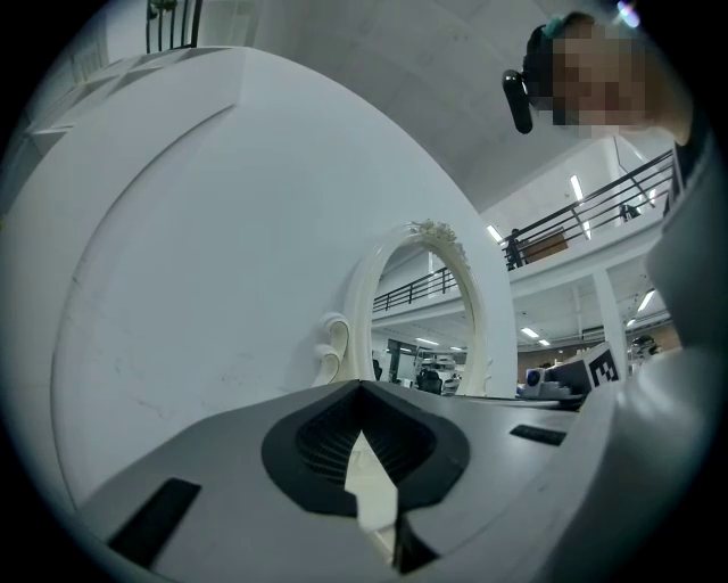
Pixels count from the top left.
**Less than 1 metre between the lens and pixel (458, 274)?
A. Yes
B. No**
A

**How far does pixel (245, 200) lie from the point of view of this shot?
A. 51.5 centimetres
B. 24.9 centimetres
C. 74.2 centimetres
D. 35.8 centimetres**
D

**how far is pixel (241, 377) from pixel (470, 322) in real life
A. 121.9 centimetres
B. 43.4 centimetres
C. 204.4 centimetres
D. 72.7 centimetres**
D

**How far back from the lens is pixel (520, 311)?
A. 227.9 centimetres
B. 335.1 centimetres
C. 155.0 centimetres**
B

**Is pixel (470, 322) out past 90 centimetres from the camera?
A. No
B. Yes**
A

